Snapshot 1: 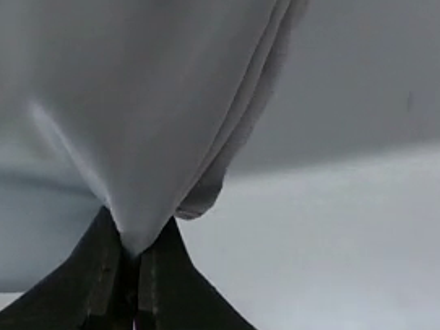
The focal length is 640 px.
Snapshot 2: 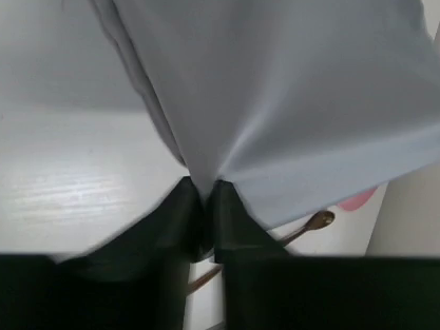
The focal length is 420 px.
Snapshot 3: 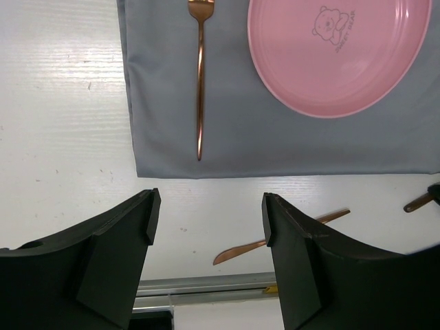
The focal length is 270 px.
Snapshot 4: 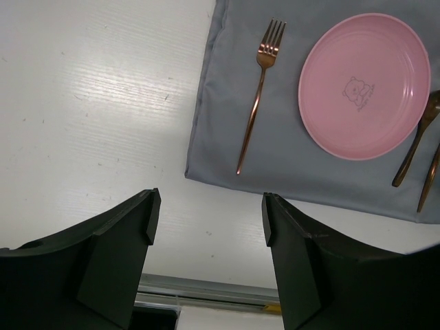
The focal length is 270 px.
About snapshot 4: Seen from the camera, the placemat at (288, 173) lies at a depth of 410 mm.
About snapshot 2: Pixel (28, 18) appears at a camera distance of 277 mm.
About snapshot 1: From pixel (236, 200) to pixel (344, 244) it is 65 mm.
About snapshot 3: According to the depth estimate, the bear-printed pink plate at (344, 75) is 318 mm from the camera.
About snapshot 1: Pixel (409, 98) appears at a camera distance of 302 mm.
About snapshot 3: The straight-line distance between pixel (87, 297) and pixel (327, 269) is 67 mm.
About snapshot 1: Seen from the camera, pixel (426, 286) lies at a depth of 316 mm.
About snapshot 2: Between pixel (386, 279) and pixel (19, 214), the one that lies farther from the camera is pixel (19, 214).
